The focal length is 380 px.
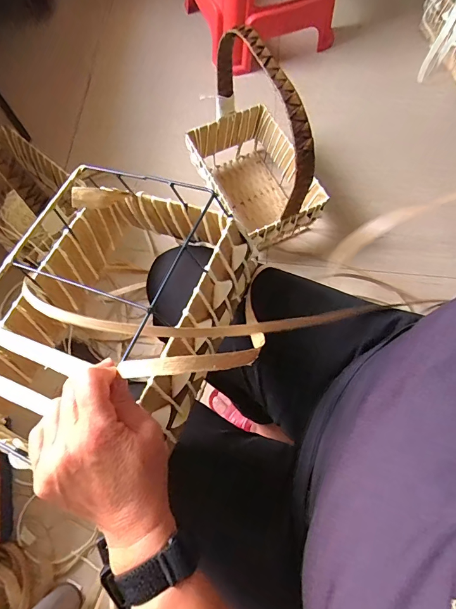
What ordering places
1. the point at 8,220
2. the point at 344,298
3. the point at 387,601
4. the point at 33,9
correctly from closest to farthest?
the point at 387,601, the point at 344,298, the point at 8,220, the point at 33,9

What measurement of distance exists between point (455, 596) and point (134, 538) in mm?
191

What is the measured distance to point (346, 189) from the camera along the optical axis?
1.495m

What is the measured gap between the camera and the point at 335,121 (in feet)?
4.421

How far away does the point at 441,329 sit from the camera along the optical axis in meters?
0.274

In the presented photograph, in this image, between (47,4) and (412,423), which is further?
(47,4)

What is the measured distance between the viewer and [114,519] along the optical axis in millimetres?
269

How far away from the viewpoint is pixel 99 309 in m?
0.938

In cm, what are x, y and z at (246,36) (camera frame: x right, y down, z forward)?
(3.5, -51.5, 71.6)

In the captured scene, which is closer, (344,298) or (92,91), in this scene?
(344,298)

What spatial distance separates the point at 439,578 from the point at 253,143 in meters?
1.107

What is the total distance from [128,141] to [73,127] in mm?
225

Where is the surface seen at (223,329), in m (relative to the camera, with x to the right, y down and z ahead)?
(-0.005, 0.025, 0.386)

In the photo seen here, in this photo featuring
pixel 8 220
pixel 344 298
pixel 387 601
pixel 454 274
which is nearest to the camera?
pixel 387 601

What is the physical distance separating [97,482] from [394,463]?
19.3 centimetres

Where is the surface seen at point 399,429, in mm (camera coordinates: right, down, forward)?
(109, 79, 248)

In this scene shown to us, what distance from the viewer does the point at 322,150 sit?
143.3 cm

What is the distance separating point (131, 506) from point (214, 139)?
3.187ft

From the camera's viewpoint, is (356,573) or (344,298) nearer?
(356,573)

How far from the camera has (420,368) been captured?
260 mm

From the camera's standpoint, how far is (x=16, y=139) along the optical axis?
0.977 metres

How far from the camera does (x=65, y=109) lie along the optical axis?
135.5 centimetres

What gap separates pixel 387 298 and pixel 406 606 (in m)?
0.865
